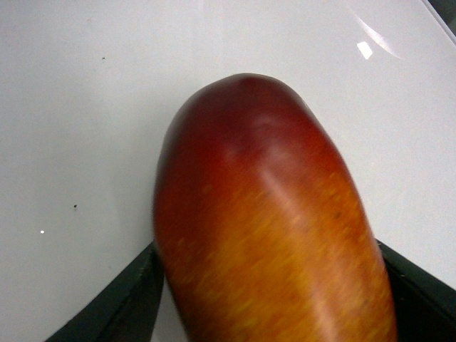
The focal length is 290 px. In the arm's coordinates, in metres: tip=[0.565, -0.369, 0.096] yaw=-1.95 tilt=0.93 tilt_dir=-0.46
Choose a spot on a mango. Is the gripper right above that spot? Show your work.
Mango: pixel (263, 228)
Spot straight below the gripper: (260, 242)
Gap right in the picture ≈ -0.006 m
Gap up in the picture ≈ -0.004 m
Picture right, in the arm's axes = (cos(yaw), sin(yaw)) = (cos(-1.95), sin(-1.95)) = (-0.370, -0.929)
Picture up, in the arm's axes = (-sin(yaw), cos(yaw)) = (0.929, -0.370)
Move = gap right × picture right + gap up × picture up = -0.006 × (-0.370, -0.929) + (-0.004) × (0.929, -0.370) = (-0.001, 0.007) m
New position = tip + move = (0.565, -0.369) + (-0.001, 0.007) = (0.564, -0.362) m
Distance to move = √((-0.001)² + 0.007²) = 0.007 m
Lined up (within 0.02 m)? 0.007 < 0.02, so yes
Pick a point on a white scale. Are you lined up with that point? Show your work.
White scale: pixel (79, 107)
Spot straight below the gripper: (260, 242)
Gap right in the picture ≈ -0.074 m
Gap up in the picture ≈ 0.058 m
Picture right, in the arm's axes = (cos(yaw), sin(yaw)) = (cos(-1.95), sin(-1.95)) = (-0.370, -0.929)
Picture up, in the arm's axes = (-sin(yaw), cos(yaw)) = (0.929, -0.370)
Move = gap right × picture right + gap up × picture up = -0.074 × (-0.370, -0.929) + 0.058 × (0.929, -0.370) = (0.081, 0.047) m
New position = tip + move = (0.565, -0.369) + (0.081, 0.047) = (0.646, -0.322) m
Distance to move = √(0.081² + 0.047²) = 0.094 m
Lined up (within 0.02 m)? 0.094 ≥ 0.02, so no
